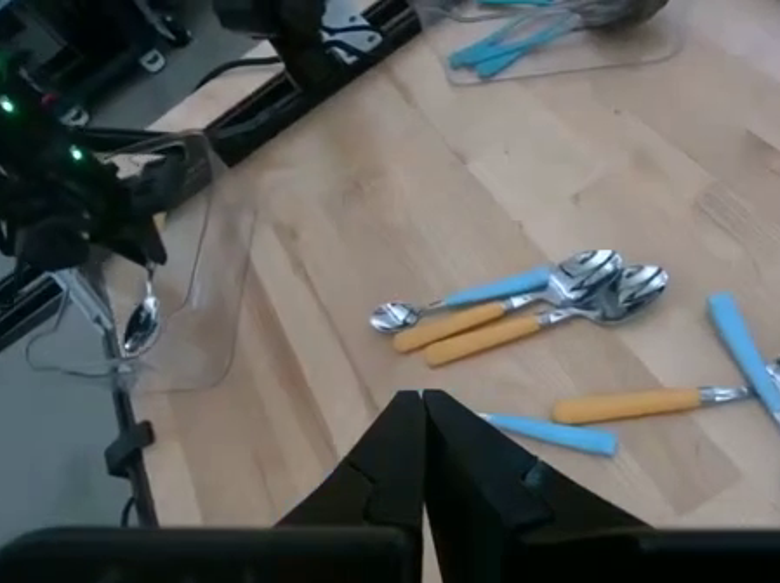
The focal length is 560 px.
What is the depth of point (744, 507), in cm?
34.5
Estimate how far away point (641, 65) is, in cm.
51.4
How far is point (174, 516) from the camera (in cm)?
50.9
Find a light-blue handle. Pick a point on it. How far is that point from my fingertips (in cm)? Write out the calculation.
Where the fingertips would meet: at (417, 412), depth ≈ 10.9 cm
Light-blue handle: at (727, 314), depth ≈ 38.7 cm
Ahead = object depth − fingertip depth = 38.7 − 10.9 = 27.8 cm
Right of the fingertips ≈ 24.2 cm
Down from the fingertips ≈ -2.0 cm
Total distance = √(ahead² + right² + down²) = √(27.8² + 24.2² + (-2.0)²) = 36.9 cm
